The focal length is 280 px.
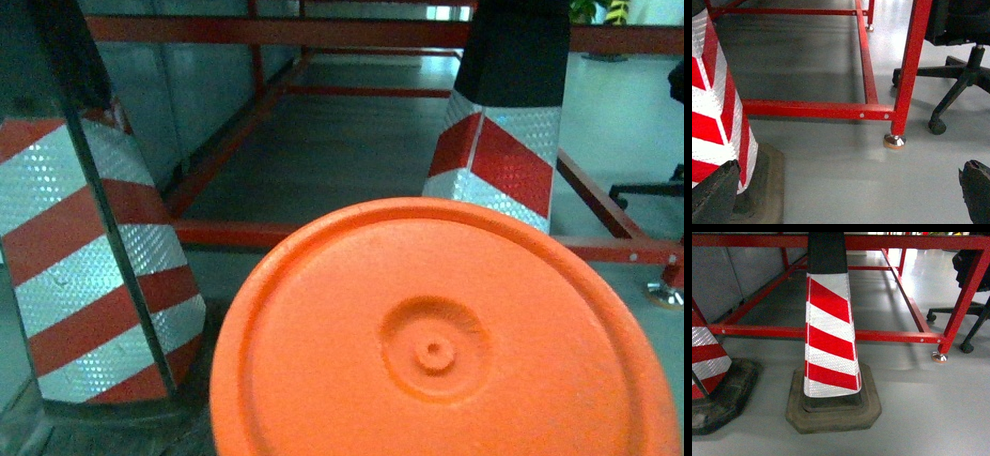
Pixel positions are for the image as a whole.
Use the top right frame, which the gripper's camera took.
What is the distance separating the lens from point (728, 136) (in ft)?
1.984

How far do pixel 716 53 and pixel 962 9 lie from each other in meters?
0.792

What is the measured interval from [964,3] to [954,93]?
33.4cm

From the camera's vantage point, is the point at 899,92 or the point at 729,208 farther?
the point at 899,92

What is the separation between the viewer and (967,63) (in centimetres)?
120.1

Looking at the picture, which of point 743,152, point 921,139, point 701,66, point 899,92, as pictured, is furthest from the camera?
point 921,139

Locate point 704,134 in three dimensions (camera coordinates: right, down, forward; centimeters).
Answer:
(-29.3, 4.8, 57.6)

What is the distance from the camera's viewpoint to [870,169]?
0.906m

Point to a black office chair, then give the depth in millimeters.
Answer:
(977,18), 876 millimeters

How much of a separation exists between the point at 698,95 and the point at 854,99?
0.808m

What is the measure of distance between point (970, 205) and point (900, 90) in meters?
0.806

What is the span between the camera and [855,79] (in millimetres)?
1426

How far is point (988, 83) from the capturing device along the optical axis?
3.737ft

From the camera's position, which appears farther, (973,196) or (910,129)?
(910,129)

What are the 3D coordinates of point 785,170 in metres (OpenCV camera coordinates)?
(-0.177, 0.188, 0.878)

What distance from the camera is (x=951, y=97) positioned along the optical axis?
3.571 ft

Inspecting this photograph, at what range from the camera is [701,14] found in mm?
529

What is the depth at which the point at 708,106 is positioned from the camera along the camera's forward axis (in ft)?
1.810
